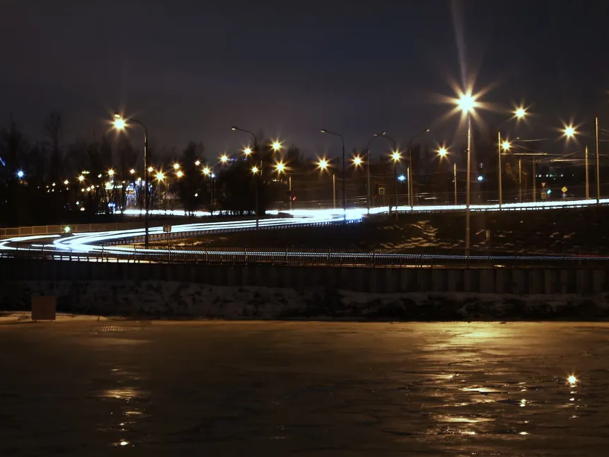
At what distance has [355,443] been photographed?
504 inches

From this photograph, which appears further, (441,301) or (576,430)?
(441,301)

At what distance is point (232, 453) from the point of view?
484 inches

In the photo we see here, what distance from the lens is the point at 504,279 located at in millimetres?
44168

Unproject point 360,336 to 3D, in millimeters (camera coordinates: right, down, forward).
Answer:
(1760, 3396, 28409)

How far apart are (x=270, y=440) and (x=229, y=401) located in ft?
11.0

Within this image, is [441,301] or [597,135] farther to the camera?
[597,135]

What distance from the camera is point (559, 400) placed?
15973 mm

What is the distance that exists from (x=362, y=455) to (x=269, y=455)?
1.25 m

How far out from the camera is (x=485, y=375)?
1921 cm

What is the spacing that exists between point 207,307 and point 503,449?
118 feet

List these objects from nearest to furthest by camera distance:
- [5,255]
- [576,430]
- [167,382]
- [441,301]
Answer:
[576,430]
[167,382]
[441,301]
[5,255]

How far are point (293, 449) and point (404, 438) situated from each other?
171 centimetres

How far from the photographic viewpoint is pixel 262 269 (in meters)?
48.5

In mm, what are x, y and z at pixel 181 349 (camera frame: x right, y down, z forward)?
(-3335, 3293, 24713)

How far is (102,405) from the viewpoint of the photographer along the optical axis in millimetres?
16041

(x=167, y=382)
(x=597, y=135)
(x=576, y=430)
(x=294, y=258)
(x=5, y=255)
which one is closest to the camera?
(x=576, y=430)

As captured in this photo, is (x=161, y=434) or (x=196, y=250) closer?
(x=161, y=434)

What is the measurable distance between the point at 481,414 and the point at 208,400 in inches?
196

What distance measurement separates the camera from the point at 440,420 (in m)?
14.3

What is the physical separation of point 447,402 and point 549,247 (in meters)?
63.3

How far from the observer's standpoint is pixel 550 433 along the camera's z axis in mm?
13269

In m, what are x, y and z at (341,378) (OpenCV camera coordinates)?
(0.80, 3.18, 19.19)
